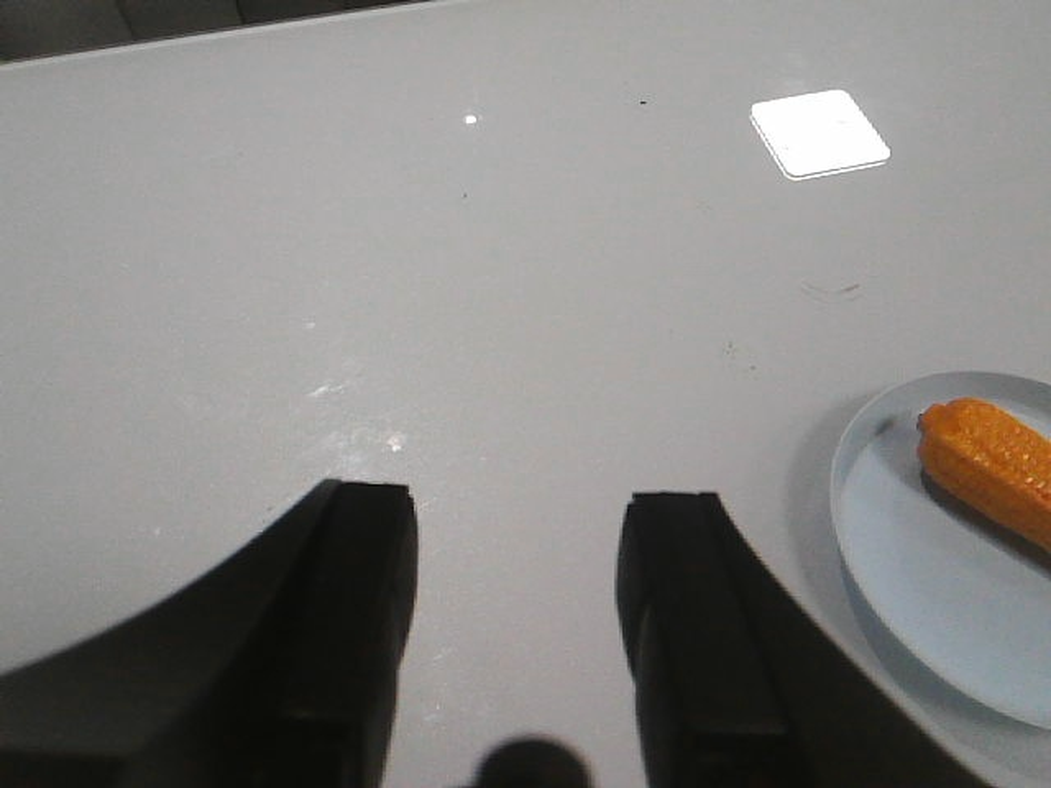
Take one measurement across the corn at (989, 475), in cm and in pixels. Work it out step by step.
Real span ~ 4.5 cm
Endpoints: (971, 504), (1022, 426)
Apparent span = sqrt((1022 - 971)**2 + (504 - 426)**2) = 93 px
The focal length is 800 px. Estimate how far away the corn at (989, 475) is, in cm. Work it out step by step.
Depth = focal length * real span / apparent span = 800 * 4.5 / 93 = 38.7 cm
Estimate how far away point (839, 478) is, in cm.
42.0
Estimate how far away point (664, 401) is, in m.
0.46
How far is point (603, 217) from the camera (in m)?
0.55
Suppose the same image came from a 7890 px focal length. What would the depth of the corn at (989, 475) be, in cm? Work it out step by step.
Depth = focal length * real span / apparent span = 7890 * 4.5 / 93 = 381.8 cm
